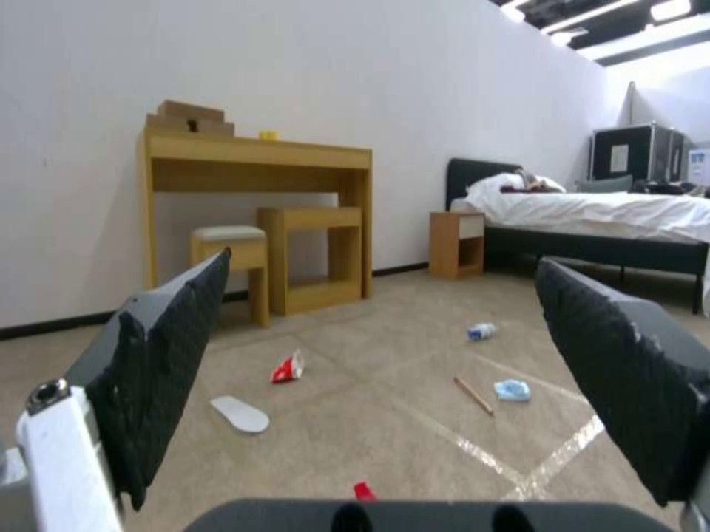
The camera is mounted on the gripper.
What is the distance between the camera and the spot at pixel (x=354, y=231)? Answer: 2.4 m
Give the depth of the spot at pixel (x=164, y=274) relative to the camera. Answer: 2.1 m
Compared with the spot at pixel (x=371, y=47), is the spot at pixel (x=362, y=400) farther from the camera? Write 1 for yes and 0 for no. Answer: 0
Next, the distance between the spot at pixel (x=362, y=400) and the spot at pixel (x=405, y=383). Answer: 0.2 m
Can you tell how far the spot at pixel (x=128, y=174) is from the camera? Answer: 2.0 m
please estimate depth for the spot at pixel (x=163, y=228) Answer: 2.1 m
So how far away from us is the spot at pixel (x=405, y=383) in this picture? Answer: 1.4 m
